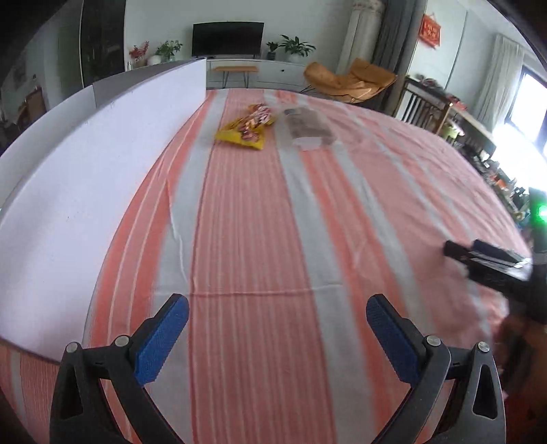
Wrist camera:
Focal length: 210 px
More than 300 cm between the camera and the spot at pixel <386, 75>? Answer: no
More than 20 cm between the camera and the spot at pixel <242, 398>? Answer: no
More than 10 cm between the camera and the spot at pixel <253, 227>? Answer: yes
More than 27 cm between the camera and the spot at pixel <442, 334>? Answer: no
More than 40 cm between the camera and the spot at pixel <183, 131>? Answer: no
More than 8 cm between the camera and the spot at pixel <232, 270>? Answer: yes
